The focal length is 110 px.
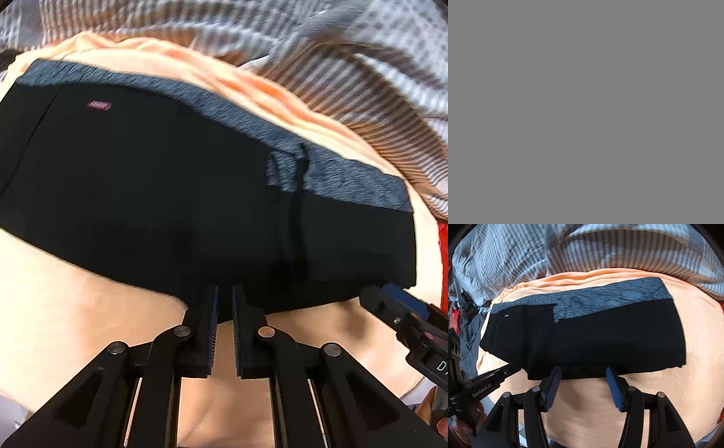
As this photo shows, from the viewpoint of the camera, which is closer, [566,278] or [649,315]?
[649,315]

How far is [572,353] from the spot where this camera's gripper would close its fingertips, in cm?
6.5

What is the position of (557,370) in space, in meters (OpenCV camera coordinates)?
(-0.028, 0.032, 0.108)

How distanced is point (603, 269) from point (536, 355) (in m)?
0.261

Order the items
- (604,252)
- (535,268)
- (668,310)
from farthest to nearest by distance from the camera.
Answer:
(535,268), (604,252), (668,310)

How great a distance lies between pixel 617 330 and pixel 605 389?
0.098 m

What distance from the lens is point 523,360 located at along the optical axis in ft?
0.734

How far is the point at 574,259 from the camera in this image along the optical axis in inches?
7.99

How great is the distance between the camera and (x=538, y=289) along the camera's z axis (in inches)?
10.63

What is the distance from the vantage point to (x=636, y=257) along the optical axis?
0.154m

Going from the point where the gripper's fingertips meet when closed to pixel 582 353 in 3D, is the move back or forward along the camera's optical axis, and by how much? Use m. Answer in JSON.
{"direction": "forward", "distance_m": 0.052}

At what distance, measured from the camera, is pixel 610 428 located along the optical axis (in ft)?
0.455

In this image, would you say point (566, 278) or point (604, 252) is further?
point (566, 278)

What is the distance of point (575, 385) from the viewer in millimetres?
183

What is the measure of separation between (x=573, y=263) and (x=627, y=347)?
0.238 metres

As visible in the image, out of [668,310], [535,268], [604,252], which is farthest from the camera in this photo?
[535,268]

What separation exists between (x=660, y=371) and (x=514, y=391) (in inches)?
13.68

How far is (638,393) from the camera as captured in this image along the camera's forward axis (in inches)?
2.58

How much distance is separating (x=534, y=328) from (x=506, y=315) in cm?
13.6

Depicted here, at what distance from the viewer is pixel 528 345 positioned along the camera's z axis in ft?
0.756

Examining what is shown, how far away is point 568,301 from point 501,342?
251 millimetres

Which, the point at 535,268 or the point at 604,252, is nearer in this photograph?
the point at 604,252

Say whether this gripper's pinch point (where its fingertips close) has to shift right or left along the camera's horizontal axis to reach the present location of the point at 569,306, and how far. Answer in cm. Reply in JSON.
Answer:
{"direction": "left", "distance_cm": 2.8}

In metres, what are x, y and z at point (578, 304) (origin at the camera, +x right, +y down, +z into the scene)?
(-0.009, -0.065, 0.181)

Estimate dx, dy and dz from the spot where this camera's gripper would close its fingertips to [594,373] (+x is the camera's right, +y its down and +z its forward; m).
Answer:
(0.017, 0.016, 0.041)

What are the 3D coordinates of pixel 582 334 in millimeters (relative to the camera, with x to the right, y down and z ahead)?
(-2, -12, 182)

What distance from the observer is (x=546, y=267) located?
0.740ft
